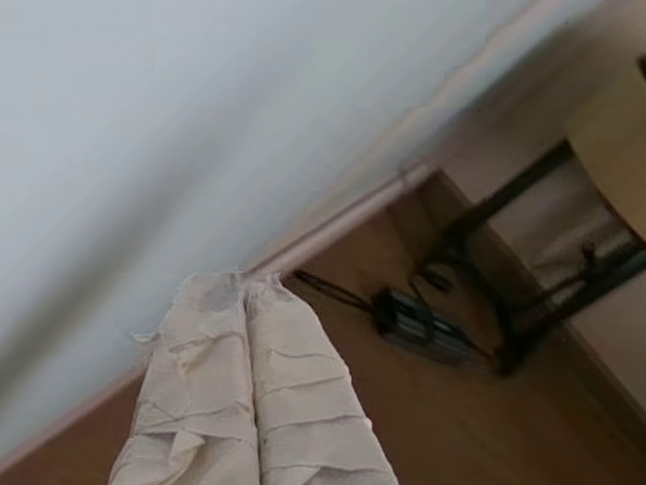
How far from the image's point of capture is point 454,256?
79.13 inches

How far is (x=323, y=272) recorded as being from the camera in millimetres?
1732

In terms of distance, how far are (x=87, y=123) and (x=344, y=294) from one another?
1.408 m

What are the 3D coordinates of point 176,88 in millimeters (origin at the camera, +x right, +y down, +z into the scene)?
(-67, -69, 381)

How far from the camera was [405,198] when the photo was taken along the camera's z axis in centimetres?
210.0

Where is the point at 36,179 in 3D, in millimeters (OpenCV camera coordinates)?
(-118, -27, 338)

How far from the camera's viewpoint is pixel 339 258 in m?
1.788

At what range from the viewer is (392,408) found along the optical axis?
1.648m

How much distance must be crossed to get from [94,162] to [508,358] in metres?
1.670

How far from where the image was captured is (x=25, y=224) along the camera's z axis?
372 mm

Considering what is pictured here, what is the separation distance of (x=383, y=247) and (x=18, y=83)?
5.485ft

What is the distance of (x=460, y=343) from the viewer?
182.7 centimetres

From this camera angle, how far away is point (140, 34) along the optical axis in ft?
1.002

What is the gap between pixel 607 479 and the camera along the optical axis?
6.484 feet

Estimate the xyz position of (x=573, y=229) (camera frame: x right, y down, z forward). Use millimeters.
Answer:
(541, -20, 2027)

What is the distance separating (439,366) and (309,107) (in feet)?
4.202
